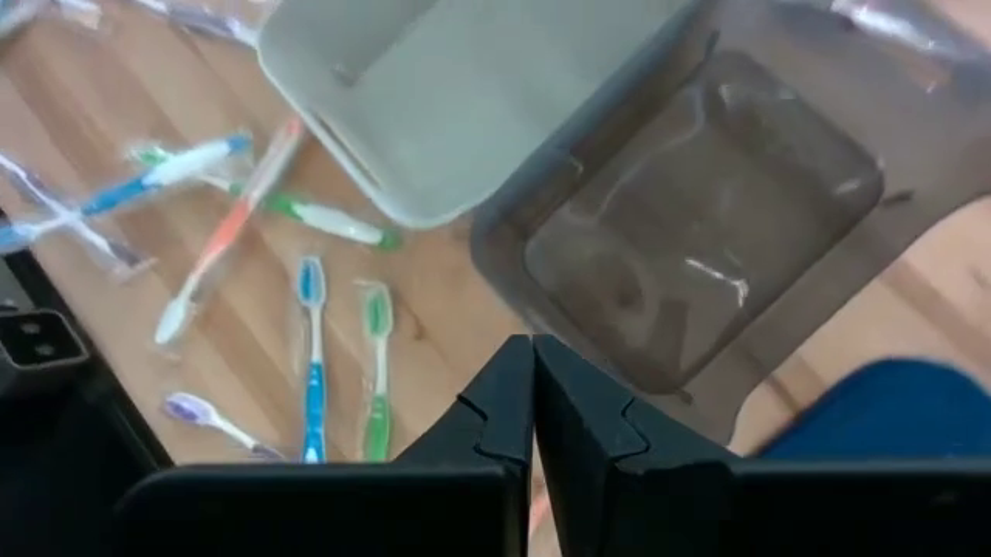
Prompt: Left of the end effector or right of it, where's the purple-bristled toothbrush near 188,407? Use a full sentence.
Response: Horizontally, the purple-bristled toothbrush near 188,407 is offset from the gripper to the left.

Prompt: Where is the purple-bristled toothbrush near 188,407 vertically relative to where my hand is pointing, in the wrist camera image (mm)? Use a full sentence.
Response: Seen from the wrist camera, the purple-bristled toothbrush near 188,407 sits off the gripper axis vertically, at 133mm down.

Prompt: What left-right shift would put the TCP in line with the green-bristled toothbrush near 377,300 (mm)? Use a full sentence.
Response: The lateral move that lines the hand up with the green-bristled toothbrush near 377,300 is 80mm to the left.

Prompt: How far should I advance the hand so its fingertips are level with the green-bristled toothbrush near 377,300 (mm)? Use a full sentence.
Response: The remaining forward travel before the fingers are even with the green-bristled toothbrush near 377,300 is 183mm.

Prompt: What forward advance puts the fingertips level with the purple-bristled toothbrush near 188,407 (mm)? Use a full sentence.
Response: The remaining forward travel before the fingers are even with the purple-bristled toothbrush near 188,407 is 170mm.

